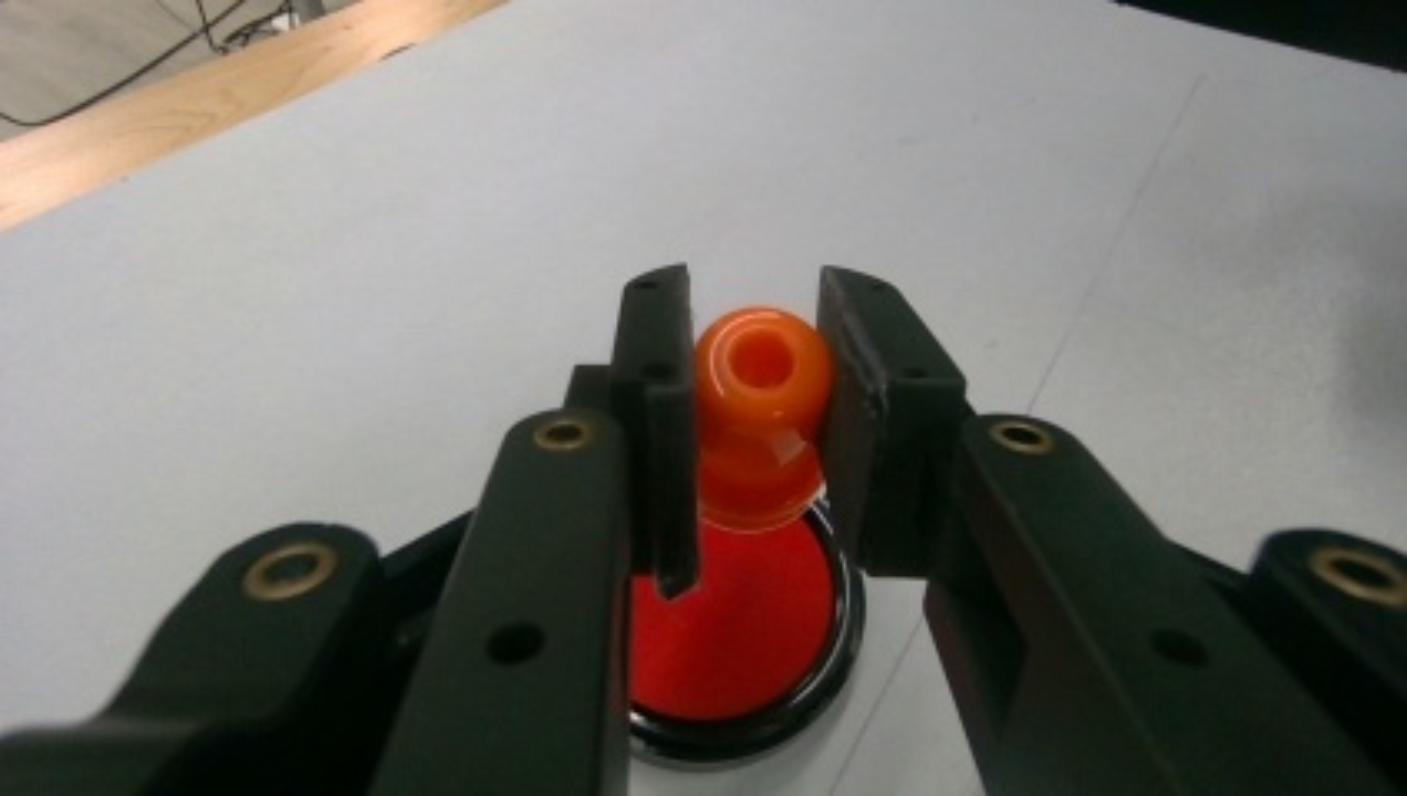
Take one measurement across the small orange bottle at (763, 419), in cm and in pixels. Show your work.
Actual size ≈ 3.2 cm
Edge pixels: (763, 310), (763, 529)
Size in the image = 529 - 310 = 219 px
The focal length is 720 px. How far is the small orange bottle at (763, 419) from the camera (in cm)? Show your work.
Depth = focal length × actual size / size in the image = 720 × 3.2 / 219 = 10.5 cm
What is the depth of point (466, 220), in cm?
24.3
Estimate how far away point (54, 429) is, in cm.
18.2
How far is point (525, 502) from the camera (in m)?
0.065
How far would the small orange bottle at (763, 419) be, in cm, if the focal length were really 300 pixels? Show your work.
Depth = focal length × actual size / size in the image = 300 × 3.2 / 219 = 4.4 cm
